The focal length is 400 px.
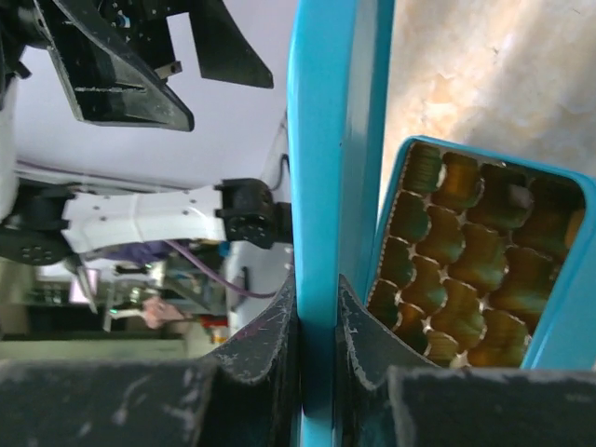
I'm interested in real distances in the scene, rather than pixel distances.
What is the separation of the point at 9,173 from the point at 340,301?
0.476 m

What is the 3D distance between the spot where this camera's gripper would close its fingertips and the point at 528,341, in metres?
0.161

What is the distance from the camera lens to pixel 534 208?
231mm

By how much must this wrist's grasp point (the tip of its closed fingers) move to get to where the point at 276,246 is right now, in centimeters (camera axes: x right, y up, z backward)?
(-4.9, -2.3, -64.4)

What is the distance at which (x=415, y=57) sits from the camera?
1.415 feet

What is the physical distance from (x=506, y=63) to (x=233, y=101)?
0.573 meters

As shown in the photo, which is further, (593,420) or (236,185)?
(236,185)

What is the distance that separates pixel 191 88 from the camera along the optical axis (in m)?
0.759

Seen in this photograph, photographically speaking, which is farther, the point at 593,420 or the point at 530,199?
the point at 530,199

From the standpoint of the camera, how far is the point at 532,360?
8.05 inches

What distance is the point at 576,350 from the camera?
0.688 feet

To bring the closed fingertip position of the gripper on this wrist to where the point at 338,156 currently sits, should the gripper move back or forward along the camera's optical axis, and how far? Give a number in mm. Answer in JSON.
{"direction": "back", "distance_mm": 70}

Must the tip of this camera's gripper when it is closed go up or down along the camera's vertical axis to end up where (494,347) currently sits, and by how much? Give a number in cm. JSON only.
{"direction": "down", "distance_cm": 5.9}

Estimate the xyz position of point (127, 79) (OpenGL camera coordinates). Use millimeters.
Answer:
(-106, 89, -259)

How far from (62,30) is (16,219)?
0.330 m

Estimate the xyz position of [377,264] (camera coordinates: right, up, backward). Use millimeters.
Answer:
(75, -38, -370)

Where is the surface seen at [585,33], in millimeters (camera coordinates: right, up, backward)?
(192, 127, -252)

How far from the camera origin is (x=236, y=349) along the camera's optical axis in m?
0.081

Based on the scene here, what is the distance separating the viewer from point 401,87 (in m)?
0.452

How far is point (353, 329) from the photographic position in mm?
91

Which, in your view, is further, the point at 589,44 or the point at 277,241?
the point at 277,241

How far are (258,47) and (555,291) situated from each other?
2.159 feet

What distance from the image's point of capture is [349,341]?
8.5cm

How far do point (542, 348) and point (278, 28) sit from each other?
659 millimetres

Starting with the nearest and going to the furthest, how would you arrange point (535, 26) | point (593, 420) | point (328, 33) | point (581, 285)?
point (593, 420)
point (328, 33)
point (581, 285)
point (535, 26)

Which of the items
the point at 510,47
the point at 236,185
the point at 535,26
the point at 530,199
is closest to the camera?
the point at 530,199

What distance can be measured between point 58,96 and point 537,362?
0.803 metres
